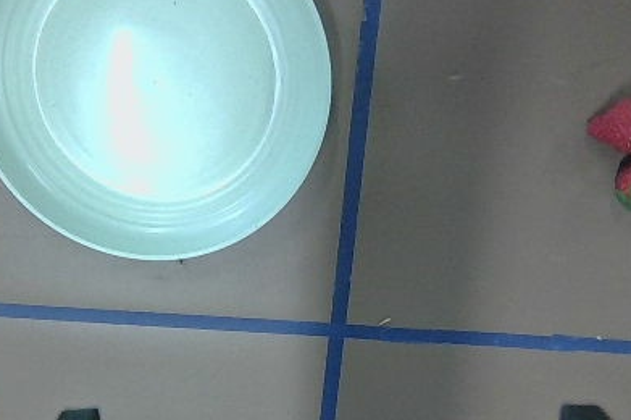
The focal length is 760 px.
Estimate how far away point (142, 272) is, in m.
0.47
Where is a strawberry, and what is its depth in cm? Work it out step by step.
Position in the image: (628, 126)
Edges: (622, 99), (622, 151)
Size in pixels = 151 − 99 = 52 px
True size ≈ 2.8 cm
Distance = focal length × true size ÷ size in pixels = 760 × 2.8 ÷ 52 = 40.9 cm
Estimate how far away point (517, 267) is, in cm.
46.3
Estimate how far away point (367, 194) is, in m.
0.45
